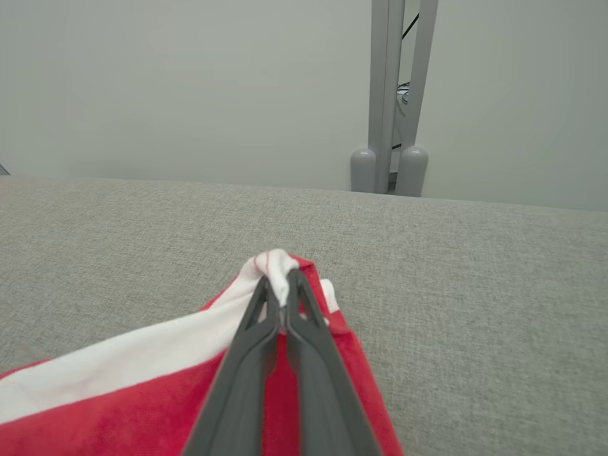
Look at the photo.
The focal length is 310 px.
- nearer of the spot at (551, 77) and the spot at (542, 163): The spot at (551, 77).
- range to the spot at (382, 213): 0.22 m.
- the grey metal post at pixel (389, 94) camera distance: 0.41 m.
- camera depth of the spot at (102, 306): 0.17 m.
- which farther the spot at (75, 259) vs the spot at (185, 139): The spot at (185, 139).
